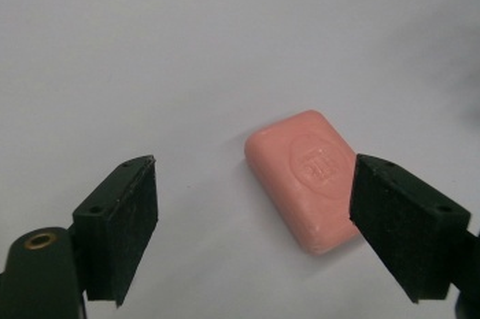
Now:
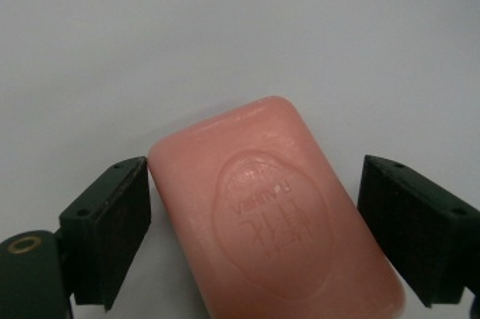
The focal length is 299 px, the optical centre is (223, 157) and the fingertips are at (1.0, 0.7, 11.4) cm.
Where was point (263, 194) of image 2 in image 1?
[314, 153]
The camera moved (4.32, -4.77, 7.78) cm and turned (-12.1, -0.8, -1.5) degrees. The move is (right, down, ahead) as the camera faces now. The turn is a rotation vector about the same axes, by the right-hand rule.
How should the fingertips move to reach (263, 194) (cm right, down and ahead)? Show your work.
Same point in image 1: (314, 153)
Lens distortion: small
With the camera's turn undone = (314, 153) rotated by (12.1, 0.8, 1.5) degrees = (322, 91)
Shift in y = 91 - 194 = -103 px
Pixels from centre = 91 - 157 = -66 px
Depth = (focal length * move down - pixels from centre * move ahead) / shift = (299 * (-4.77) - (-66) * 7.78) / (-103) = (-1426.23 - (-513.48)) / (-103) = -912.75 / (-103) = 8.9 cm
Right of the camera = (x - centre x) * depth / focal length = (263 - 223) * 8.9 / 299 = 1.2 cm
Down from the camera = (y - centre y) * depth / focal length = (194 - 157) * 8.9 / 299 = 1.1 cm
Offset = (right, down, depth) - fingertips = (1.2, 1.1, 8.9) - (1.0, 0.7, 11.4) = (0.2, 0.4, -2.5) cm
Between the fingers? yes
